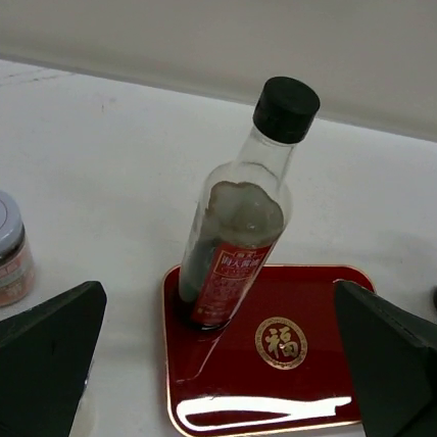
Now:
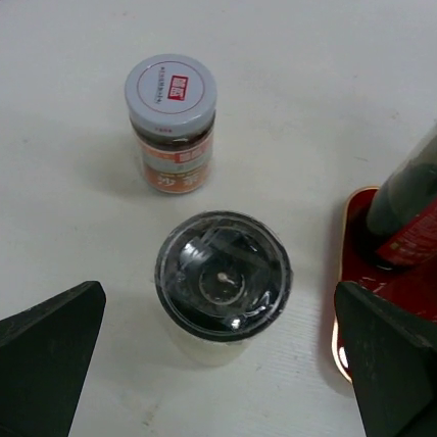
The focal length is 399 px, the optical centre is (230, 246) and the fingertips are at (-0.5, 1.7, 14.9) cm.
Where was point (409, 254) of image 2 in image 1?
[214, 314]
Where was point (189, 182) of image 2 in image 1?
[13, 292]
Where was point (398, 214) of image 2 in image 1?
[194, 285]
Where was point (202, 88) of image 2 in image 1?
[5, 212]
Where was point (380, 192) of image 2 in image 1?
[181, 269]
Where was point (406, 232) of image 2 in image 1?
[202, 298]
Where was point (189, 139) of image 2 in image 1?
[2, 256]
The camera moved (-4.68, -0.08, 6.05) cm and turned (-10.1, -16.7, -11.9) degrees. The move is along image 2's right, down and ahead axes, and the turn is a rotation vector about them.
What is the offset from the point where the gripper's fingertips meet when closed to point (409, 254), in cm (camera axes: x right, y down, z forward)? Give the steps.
In image 1: (214, 314)
Lens distortion: small
With the camera's turn undone = (214, 314) rotated by (10.1, 16.7, 11.9) degrees = (325, 251)
Shift in x = 325 - 409 = -84 px
Pixels from centre = 325 - 230 = 95 px
Depth = (focal length * move right - pixels from centre * move ahead) / shift = (399 * (-4.68) - 95 * 6.05) / (-84) = (-1867.32 - 574.75) / (-84) = -2442.07 / (-84) = 29.1 cm
Right of the camera = (x - centre x) * depth / focal length = (409 - 230) * 29.1 / 399 = 13.1 cm
Down from the camera = (y - centre y) * depth / focal length = (254 - 246) * 29.1 / 399 = 0.6 cm
From the fingertips = (right, down, depth) - fingertips = (13.1, 0.6, 29.1) - (-0.5, 1.7, 14.9) = (13.6, -1.1, 14.2) cm
Would the fingertips close on that exact spot? no
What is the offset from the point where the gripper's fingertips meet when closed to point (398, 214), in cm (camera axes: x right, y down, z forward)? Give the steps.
In image 1: (194, 285)
Lens distortion: small
With the camera's turn undone = (194, 285) rotated by (10.1, 16.7, 11.9) degrees = (311, 218)
Shift in x = 311 - 398 = -87 px
Pixels from centre = 311 - 230 = 81 px
Depth = (focal length * move right - pixels from centre * move ahead) / shift = (399 * (-4.68) - 81 * 6.05) / (-87) = (-1867.32 - 490.05) / (-87) = -2357.37 / (-87) = 27.1 cm
Right of the camera = (x - centre x) * depth / focal length = (398 - 230) * 27.1 / 399 = 11.4 cm
Down from the camera = (y - centre y) * depth / focal length = (214 - 246) * 27.1 / 399 = -2.2 cm
From the fingertips = (right, down, depth) - fingertips = (11.4, -2.2, 27.1) - (-0.5, 1.7, 14.9) = (11.9, -3.9, 12.2) cm
Would the fingertips close on that exact spot? no
